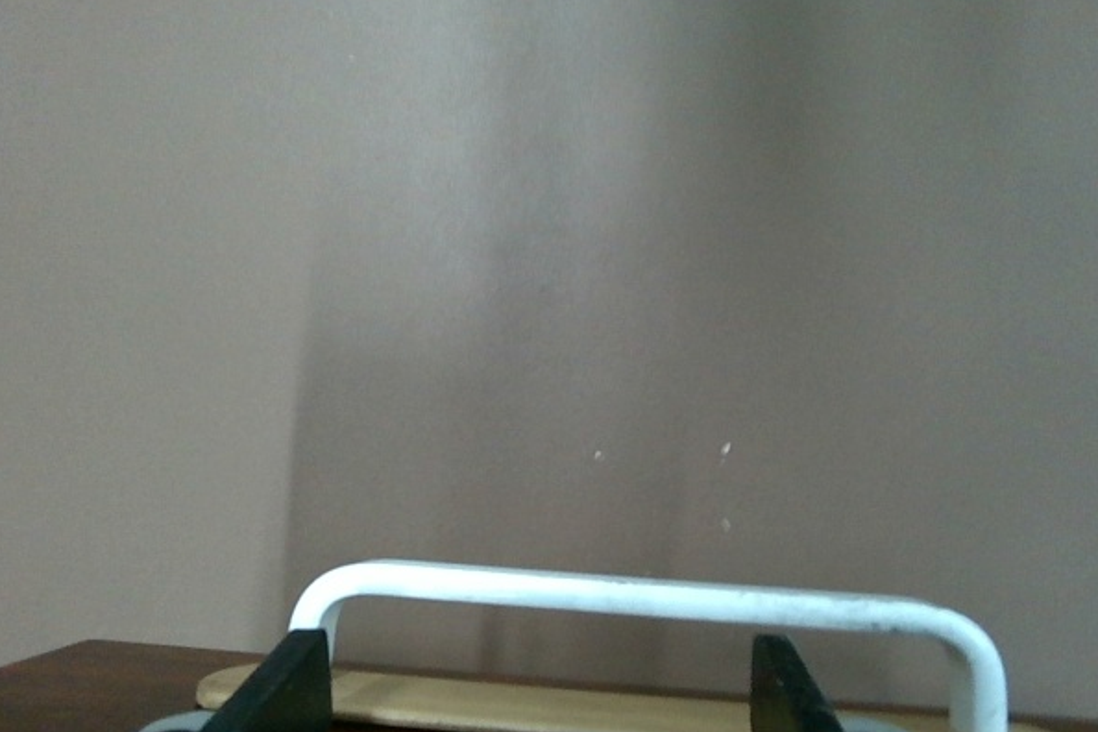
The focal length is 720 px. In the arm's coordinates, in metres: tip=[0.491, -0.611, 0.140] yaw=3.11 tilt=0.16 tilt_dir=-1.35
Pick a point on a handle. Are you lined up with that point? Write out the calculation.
Handle: at (634, 594)
Spot straight below the gripper: (578, 564)
Gap right in the picture ≈ 0.023 m
Gap up in the picture ≈ 0.014 m (measured parallel to the ground, though from here the point appears below the landing spot)
Picture right, in the arm's axes = (cos(yaw), sin(yaw)) = (cos(3.11), sin(3.11)) = (-1.000, 0.032)
Picture up, in the arm's axes = (-sin(yaw), cos(yaw)) = (-0.032, -1.000)
Move = gap right × picture right + gap up × picture up = 0.023 × (-1.000, 0.032) + 0.014 × (-0.032, -1.000) = (-0.023, -0.013) m
New position = tip + move = (0.491, -0.611) + (-0.023, -0.013) = (0.468, -0.624) m
Length of the move = √((-0.023)² + (-0.013)²) = 0.026 m
Lined up (within 0.02 m)? 0.026 ≥ 0.02, so no
